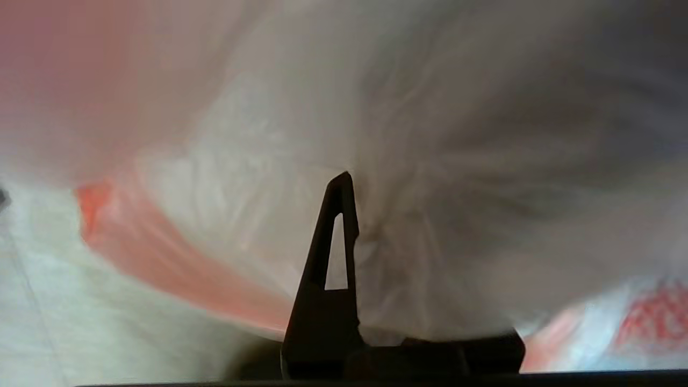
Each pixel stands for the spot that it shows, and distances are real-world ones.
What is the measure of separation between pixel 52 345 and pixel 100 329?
0.247 ft

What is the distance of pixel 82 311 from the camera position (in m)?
0.45

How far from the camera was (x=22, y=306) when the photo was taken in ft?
1.43

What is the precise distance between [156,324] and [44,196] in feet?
0.70

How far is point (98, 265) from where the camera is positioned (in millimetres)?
415

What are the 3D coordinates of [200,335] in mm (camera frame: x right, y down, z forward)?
(-203, 195, 494)

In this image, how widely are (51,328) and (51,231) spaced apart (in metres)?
0.16

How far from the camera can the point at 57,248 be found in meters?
0.40

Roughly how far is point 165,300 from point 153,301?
0.052ft

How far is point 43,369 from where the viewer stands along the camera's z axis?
19.69 inches

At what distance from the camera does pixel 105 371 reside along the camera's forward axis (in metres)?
0.51

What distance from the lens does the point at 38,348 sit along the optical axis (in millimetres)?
476

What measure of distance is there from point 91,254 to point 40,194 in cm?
8.4

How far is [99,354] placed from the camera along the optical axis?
493mm

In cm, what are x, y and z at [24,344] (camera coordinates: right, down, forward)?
(-43.0, 19.6, 46.9)

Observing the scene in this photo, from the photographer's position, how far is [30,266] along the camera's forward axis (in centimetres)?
40.7

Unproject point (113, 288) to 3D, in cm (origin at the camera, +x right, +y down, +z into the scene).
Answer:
(-29.0, 11.3, 43.6)

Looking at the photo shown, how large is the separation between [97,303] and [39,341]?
4.48 inches
